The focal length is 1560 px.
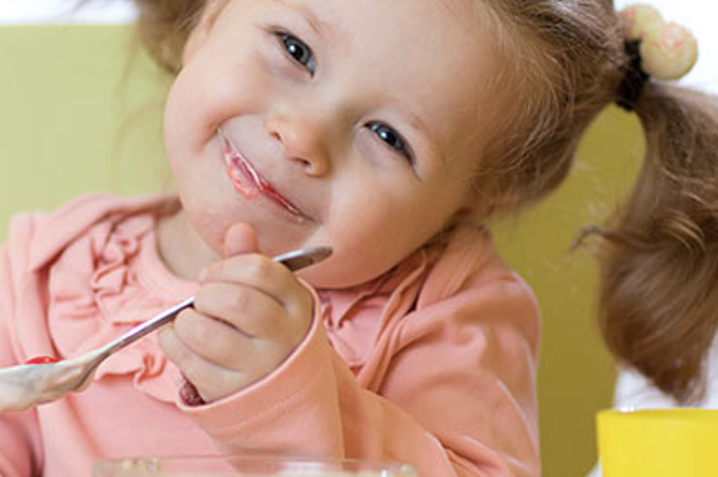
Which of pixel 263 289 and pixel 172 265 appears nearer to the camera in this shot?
pixel 263 289

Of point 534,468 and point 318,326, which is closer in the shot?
point 318,326

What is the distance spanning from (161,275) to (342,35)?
220 mm

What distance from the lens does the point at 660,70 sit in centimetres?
109

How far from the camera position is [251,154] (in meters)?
0.97

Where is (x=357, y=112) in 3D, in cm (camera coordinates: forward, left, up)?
(96, 0, 8)

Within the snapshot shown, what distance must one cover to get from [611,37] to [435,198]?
0.60 feet

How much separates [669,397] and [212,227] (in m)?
0.38

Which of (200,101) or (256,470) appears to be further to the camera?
(200,101)

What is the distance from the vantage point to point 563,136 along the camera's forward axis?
1111mm

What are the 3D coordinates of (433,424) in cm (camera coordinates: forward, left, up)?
(95, -5, -11)

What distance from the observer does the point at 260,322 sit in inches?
30.4

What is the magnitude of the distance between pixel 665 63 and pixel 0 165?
490 millimetres

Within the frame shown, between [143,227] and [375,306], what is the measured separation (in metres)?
0.19

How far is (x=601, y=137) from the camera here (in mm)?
1166

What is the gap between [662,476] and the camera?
0.65m

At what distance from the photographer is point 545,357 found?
1164 mm

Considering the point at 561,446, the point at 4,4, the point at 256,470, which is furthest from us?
the point at 4,4

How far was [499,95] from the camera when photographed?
3.36 feet

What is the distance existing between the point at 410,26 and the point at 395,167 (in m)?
0.09

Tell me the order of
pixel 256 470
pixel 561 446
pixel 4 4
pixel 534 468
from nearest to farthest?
pixel 256 470
pixel 534 468
pixel 561 446
pixel 4 4

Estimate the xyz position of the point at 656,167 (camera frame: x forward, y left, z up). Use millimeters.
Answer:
(1107, -209, 50)

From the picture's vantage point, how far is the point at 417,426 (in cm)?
90
